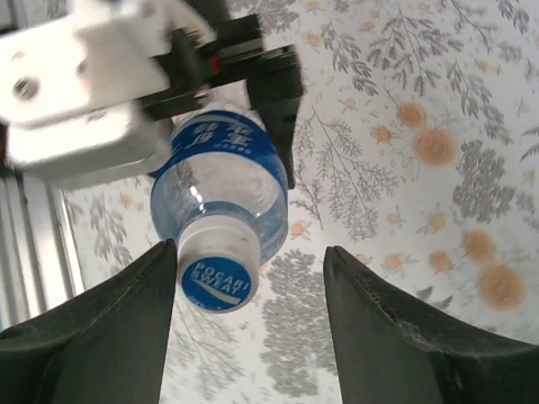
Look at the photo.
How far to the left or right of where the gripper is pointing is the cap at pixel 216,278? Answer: Left: 0.5 inches
